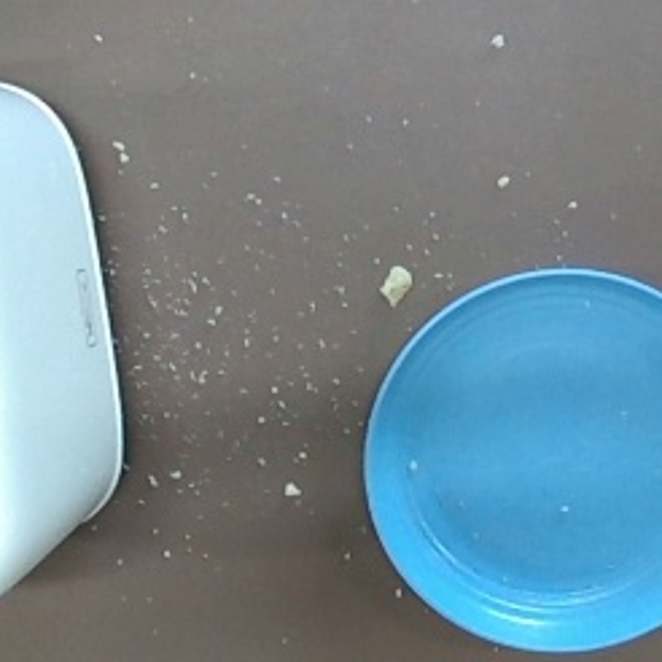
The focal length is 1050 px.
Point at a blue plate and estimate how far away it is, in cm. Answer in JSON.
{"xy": [563, 453], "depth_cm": 54.3}
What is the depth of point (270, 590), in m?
0.564
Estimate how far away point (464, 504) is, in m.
0.549
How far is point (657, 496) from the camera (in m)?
0.543
